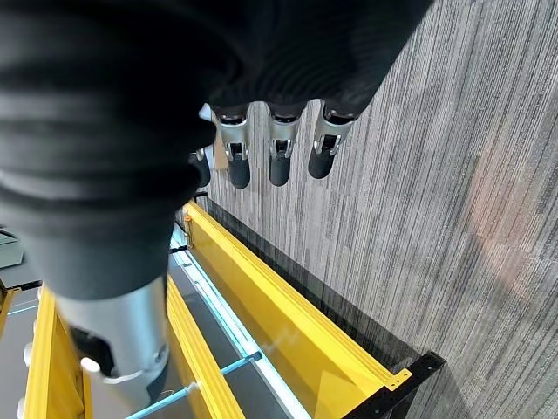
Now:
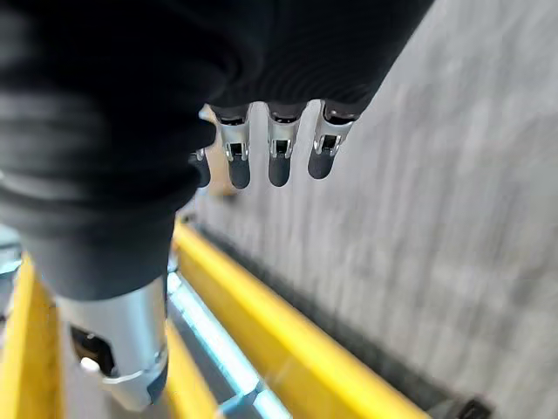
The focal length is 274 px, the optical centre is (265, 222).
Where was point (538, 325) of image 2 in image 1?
[485, 289]
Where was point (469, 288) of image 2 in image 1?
[430, 257]
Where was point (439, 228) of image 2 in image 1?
[408, 203]
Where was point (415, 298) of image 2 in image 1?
[387, 266]
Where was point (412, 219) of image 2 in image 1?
[387, 196]
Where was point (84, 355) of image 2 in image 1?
on the gripper
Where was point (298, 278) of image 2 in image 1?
[293, 249]
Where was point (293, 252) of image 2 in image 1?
[289, 227]
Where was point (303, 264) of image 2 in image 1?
[298, 237]
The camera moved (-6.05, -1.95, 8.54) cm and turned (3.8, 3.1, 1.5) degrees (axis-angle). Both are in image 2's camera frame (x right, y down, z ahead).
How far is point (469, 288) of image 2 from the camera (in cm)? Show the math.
Same point in image 1: (430, 257)
Lens distortion: small
Without the rotation = (430, 257) rotated by (-3.8, -3.1, -1.5) degrees = (413, 270)
Parallax in x = 413 - 469 = -56 px
Pixels from centre = 413 - 265 = 148 px
Depth = (focal length * move right - pixels from centre * move ahead) / parallax = (274 * (-6.05) - 148 * 8.54) / (-56) = (-1657.7 - 1263.92) / (-56) = -2921.62 / (-56) = 52.2 cm
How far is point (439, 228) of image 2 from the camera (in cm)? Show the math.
Same point in image 1: (408, 203)
Lens distortion: small
Without the rotation = (408, 203) rotated by (-3.8, -3.1, -1.5) degrees = (389, 218)
Parallax in x = 389 - 439 = -50 px
Pixels from centre = 389 - 265 = 124 px
Depth = (focal length * move right - pixels from centre * move ahead) / parallax = (274 * (-6.05) - 124 * 8.54) / (-50) = (-1657.7 - 1058.96) / (-50) = -2716.66 / (-50) = 54.3 cm
